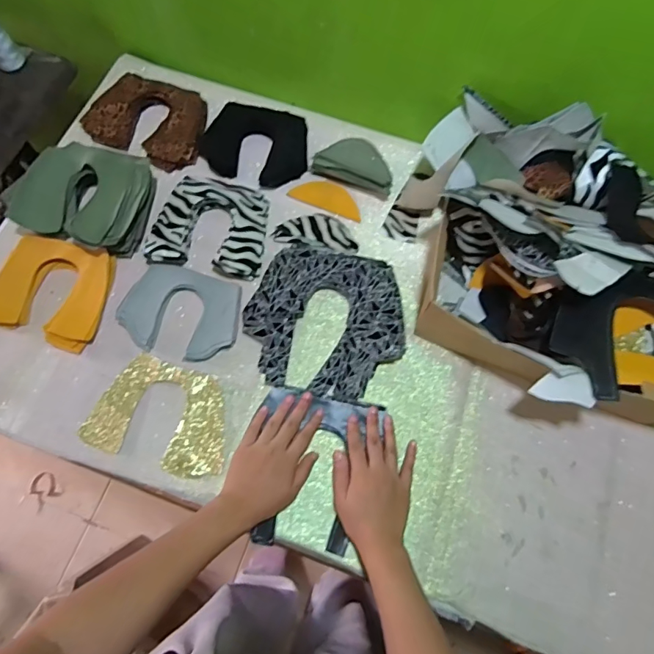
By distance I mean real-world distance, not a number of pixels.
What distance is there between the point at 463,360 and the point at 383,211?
243 mm

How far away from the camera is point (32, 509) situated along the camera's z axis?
3.918ft

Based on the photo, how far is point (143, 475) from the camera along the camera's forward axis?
21.91 inches

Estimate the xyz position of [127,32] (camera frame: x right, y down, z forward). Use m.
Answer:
(-0.328, -0.484, 0.750)

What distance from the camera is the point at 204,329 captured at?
0.613 m

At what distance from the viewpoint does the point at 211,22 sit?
0.675m

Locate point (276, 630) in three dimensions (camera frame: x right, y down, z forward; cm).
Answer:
(-9.1, 54.6, 85.9)

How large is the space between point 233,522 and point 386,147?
0.572 metres

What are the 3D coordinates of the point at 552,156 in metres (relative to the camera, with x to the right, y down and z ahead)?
(0.277, -0.210, 0.564)

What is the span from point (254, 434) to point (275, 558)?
72.9 centimetres

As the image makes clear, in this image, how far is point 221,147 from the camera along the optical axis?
2.304ft

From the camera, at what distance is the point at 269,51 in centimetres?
67.4

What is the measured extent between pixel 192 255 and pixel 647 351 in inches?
23.18

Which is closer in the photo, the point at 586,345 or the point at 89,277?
the point at 586,345

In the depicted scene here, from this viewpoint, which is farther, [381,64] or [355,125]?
[355,125]

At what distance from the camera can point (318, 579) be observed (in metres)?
1.123

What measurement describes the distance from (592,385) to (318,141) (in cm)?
50.5

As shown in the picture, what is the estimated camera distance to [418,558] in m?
0.536

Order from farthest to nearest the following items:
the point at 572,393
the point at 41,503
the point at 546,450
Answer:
the point at 41,503
the point at 546,450
the point at 572,393

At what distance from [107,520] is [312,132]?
1.078 meters

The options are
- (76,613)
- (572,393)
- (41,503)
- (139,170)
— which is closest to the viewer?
(76,613)

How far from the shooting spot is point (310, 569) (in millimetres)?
1140
